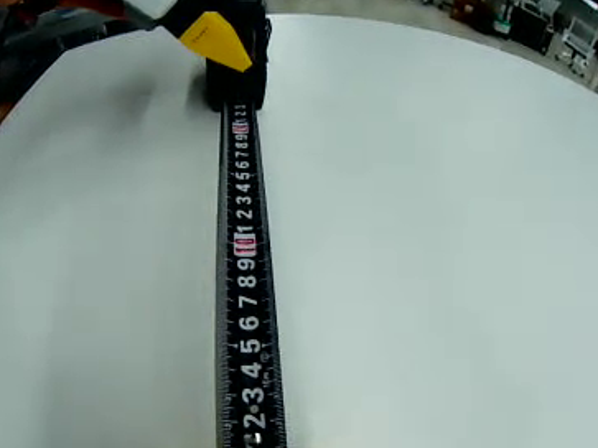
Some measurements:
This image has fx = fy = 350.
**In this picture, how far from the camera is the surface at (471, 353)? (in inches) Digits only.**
5.8

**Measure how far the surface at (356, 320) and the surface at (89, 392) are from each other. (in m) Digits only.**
0.128

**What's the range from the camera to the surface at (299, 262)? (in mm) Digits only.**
173

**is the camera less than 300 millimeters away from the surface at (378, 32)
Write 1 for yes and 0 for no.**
0

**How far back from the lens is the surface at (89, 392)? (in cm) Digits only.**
12.1

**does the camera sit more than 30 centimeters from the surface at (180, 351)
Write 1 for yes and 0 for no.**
0

